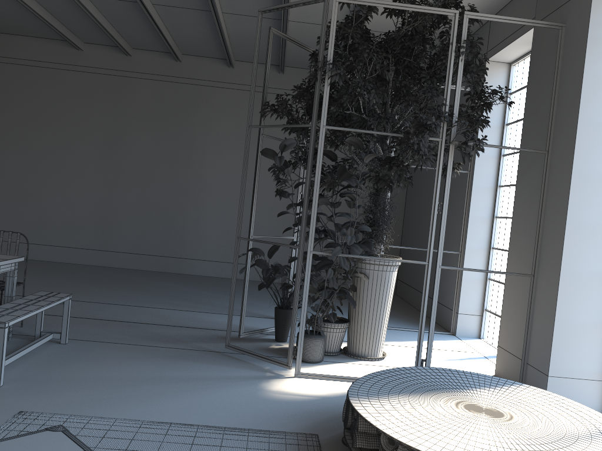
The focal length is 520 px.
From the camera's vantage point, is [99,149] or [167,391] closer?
[167,391]

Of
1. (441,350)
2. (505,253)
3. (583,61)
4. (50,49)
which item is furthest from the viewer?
(50,49)

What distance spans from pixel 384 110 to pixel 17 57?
26.6 feet

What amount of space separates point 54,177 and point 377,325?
300 inches

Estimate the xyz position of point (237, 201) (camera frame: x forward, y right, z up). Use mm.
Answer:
(10411, -1274, 487)

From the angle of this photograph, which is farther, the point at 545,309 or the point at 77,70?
the point at 77,70

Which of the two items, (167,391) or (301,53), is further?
(301,53)

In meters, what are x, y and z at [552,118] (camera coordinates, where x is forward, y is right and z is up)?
(4.71, 2.28, 0.96)

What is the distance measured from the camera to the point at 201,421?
11.6 feet

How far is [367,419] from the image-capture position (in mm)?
2897

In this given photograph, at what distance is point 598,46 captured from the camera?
4330 mm

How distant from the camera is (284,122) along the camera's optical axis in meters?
10.4

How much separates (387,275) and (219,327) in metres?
2.16

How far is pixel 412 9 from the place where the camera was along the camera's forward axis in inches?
182

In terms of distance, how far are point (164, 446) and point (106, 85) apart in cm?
870

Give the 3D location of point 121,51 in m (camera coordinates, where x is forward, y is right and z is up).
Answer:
(10.20, -3.51, 3.41)

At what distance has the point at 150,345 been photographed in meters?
5.22

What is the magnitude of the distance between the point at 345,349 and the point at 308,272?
150 centimetres

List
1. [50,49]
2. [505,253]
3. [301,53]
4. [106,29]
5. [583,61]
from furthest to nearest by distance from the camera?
[50,49] → [301,53] → [106,29] → [505,253] → [583,61]

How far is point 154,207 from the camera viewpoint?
10.3 meters

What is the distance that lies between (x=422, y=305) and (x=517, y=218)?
1.44 metres

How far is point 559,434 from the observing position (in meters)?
2.97

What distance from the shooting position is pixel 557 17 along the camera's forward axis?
485 cm
